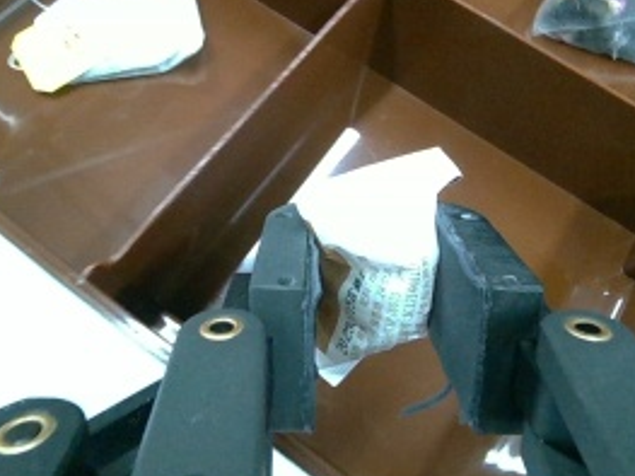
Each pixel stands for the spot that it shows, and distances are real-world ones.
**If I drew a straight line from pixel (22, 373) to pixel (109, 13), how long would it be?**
0.126 meters

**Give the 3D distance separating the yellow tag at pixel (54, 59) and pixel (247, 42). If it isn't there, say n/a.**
0.068 meters

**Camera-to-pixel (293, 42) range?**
0.198 meters

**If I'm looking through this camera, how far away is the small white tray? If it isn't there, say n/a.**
n/a

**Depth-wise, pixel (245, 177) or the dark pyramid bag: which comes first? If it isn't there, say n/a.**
pixel (245, 177)

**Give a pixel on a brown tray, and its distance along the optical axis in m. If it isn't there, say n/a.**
(491, 93), 0.169 meters

